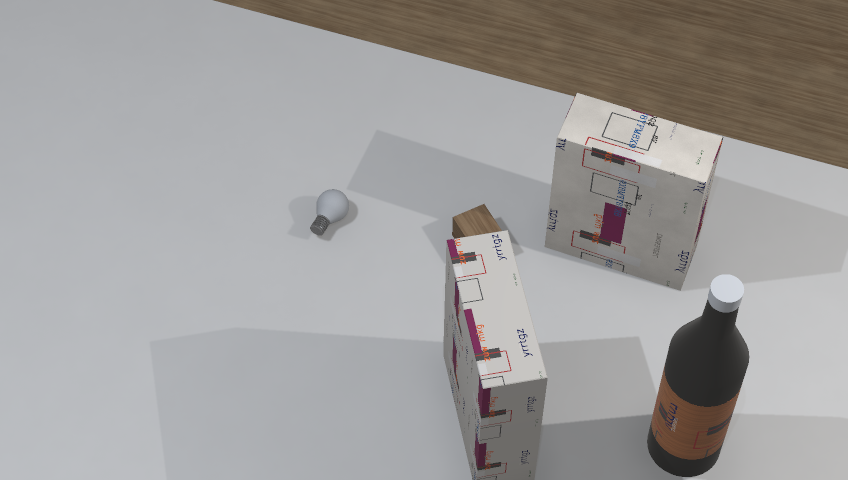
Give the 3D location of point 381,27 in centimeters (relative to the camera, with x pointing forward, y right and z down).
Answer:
(328.7, -8.1, -40.5)

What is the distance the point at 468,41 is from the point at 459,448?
159.5 cm

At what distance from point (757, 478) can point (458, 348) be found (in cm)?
34.2

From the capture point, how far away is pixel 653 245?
1.848 meters

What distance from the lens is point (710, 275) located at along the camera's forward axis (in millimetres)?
1909

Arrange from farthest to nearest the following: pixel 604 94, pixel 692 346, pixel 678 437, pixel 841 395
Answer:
pixel 604 94
pixel 841 395
pixel 678 437
pixel 692 346

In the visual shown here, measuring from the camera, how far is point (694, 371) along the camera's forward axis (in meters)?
1.612

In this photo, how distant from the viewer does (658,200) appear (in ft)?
5.846

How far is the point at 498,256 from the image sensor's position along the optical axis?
5.435ft

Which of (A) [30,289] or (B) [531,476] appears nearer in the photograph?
(B) [531,476]

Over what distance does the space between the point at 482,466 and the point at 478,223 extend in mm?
311

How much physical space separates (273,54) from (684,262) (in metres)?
0.573

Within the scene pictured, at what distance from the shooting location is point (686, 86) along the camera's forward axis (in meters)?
3.210

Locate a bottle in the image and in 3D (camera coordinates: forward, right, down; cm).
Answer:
[700,385], at (161.7, 25.9, 13.6)

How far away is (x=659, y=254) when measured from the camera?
1.857 metres

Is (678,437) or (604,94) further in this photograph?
(604,94)

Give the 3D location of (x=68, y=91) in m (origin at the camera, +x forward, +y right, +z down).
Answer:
(2.051, -0.422, -0.176)

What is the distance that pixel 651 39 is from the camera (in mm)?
3274
